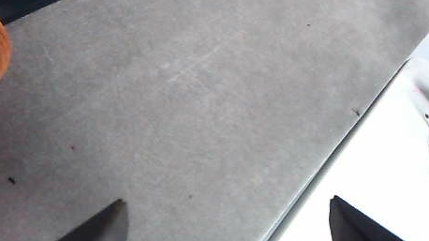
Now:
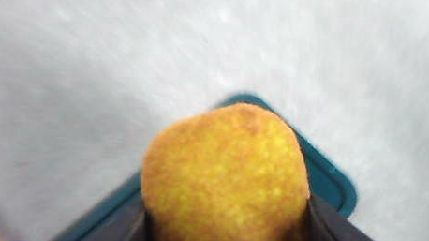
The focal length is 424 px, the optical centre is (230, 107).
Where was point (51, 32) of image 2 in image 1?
out of view
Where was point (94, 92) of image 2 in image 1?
out of view
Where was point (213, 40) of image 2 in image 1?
out of view
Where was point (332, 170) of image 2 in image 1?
out of view
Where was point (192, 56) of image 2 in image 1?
out of view
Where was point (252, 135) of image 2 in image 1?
out of view
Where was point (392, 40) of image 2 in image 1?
out of view
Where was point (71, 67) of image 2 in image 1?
out of view
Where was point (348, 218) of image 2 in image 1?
out of view
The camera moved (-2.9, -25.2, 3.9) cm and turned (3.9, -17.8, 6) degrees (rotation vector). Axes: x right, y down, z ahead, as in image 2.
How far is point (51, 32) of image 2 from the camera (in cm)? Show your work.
In image 1: out of view, so can't triangulate
Depth by eye ≈ 45.8 cm
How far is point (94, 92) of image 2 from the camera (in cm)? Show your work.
In image 1: out of view, so can't triangulate
Depth by eye ≈ 43.2 cm
